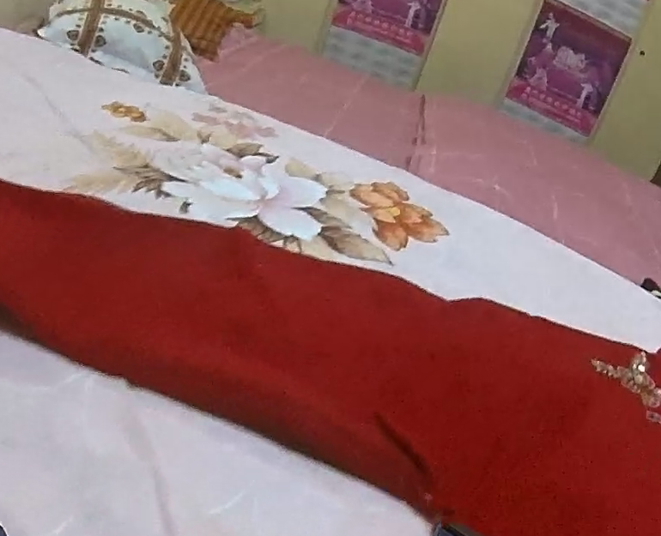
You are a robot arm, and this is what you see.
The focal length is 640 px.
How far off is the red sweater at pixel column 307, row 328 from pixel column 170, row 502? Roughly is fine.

About 0.11 metres

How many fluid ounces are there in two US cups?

There are 16 US fluid ounces in two US cups.

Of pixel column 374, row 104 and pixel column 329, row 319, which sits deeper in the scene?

Pixel column 374, row 104

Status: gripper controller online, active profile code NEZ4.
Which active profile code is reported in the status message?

The code is NEZ4.

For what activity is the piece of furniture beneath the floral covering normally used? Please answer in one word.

Sleeping

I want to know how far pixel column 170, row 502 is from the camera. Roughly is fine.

About 0.20 metres

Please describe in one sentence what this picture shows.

The picture shows a red piece of fabric with a shiny decoration lying across a pale, floral-patterned bed covering, with pink fabric and purple-pink posters in the background.

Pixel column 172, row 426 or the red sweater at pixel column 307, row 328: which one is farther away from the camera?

The red sweater at pixel column 307, row 328

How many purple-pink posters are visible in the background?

Two purple-pink posters are visible in the background.

